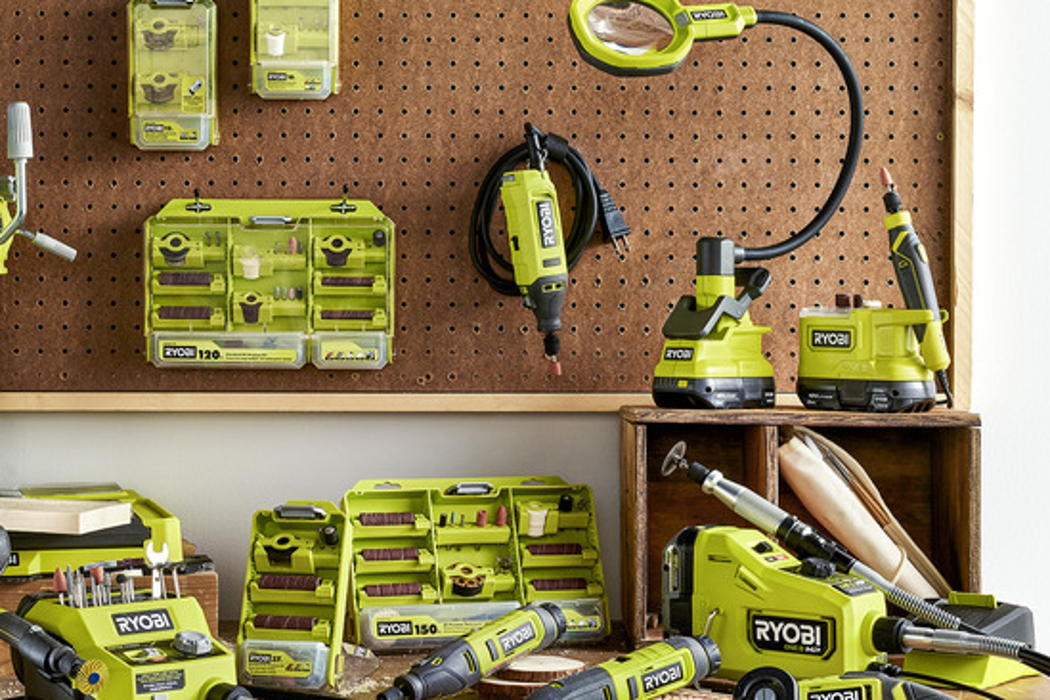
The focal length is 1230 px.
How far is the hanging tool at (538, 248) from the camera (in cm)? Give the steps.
Edge pixels: (527, 122), (558, 375)
Physical span parallel to the image plane ≈ 34.5 cm
Span in pixels = √((558 - 527)² + (375 - 122)²) = 255 px
Depth = focal length × physical span / span in pixels = 1230 × 34.5 / 255 = 166.4 cm
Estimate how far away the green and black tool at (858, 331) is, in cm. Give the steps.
Edge pixels: (882, 167), (882, 412)
Physical span parallel to the image plane ≈ 30.8 cm
Span in pixels = 412 - 167 = 245 px
Depth = focal length × physical span / span in pixels = 1230 × 30.8 / 245 = 154.6 cm
